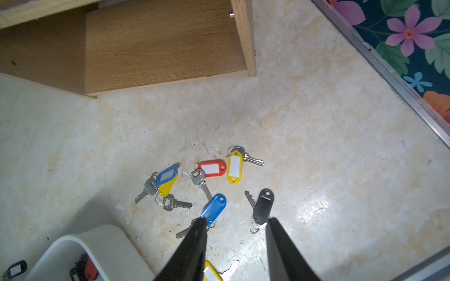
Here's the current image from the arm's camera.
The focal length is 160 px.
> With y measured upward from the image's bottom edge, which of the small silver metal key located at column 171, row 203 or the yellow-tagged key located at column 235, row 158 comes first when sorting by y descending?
the yellow-tagged key
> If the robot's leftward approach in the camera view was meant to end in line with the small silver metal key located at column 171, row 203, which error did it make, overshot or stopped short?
stopped short
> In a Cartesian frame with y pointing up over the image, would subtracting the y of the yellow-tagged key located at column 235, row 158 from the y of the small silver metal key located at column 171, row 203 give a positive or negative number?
negative
